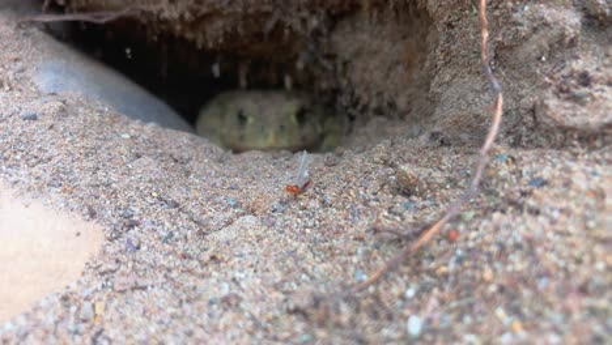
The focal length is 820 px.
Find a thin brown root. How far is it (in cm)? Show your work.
Pixel: (81, 16)
Edge pixels: (20, 20), (136, 9)
Span in pixels = sqrt((136 - 20)**2 + (20 - 9)**2) = 117 px
Physical span ~ 4.1 cm
Distance = focal length * physical span / span in pixels = 820 * 4.1 / 117 = 28.7 cm
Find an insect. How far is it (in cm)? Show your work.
Pixel: (301, 177)
Edge pixels: (296, 195), (307, 153)
Span in pixels = sqrt((307 - 296)**2 + (195 - 153)**2) = 43 px
Physical span ~ 1.2 cm
Distance = focal length * physical span / span in pixels = 820 * 1.2 / 43 = 22.9 cm
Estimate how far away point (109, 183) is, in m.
0.222
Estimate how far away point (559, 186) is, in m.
0.187
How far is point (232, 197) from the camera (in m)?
0.226
